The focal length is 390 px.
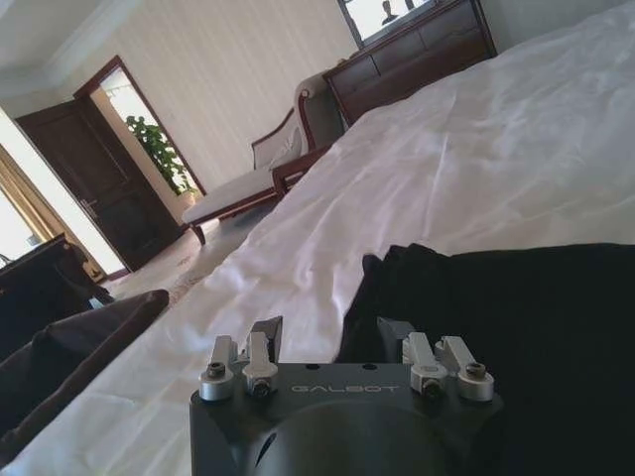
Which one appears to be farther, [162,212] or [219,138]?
[162,212]

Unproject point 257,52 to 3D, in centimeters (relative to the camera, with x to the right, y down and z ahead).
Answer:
(-50.8, -172.4, 350.7)

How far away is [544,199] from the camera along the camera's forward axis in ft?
1.350

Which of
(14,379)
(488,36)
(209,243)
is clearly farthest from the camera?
(209,243)

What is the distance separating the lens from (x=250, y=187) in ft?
11.209

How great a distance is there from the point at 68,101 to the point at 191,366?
501.6 cm

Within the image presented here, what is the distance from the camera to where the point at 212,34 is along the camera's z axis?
11.698 feet

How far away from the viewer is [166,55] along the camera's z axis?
383.0cm

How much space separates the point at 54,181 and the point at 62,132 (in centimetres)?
55.3

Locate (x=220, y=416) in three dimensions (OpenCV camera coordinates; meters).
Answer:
(-0.026, 0.049, 0.108)

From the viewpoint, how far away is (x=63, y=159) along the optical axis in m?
4.186

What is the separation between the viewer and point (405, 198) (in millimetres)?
589

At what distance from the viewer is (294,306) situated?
0.477 m

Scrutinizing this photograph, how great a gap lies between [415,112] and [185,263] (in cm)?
304.0

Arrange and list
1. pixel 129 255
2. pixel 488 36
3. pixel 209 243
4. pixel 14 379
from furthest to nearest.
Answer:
pixel 129 255
pixel 209 243
pixel 488 36
pixel 14 379

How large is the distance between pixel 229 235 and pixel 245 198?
48.0cm

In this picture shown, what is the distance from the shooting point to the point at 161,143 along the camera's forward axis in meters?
5.332

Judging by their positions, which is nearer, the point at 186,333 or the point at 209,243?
the point at 186,333

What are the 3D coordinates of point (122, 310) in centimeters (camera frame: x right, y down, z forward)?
(-35.8, 12.9, 72.6)

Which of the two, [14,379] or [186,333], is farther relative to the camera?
[14,379]

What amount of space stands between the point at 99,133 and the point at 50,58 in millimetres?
859

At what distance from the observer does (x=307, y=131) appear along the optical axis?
2954 millimetres

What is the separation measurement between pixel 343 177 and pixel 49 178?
4.477m
